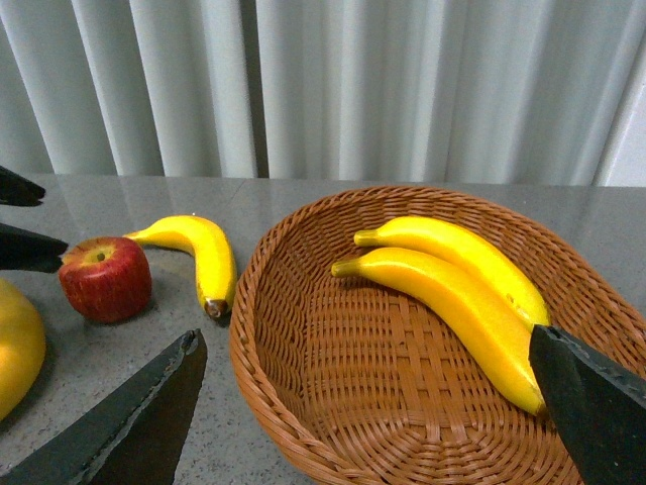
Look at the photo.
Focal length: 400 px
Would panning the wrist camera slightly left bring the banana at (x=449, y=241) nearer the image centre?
no
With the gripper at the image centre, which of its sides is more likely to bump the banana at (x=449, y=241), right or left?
right
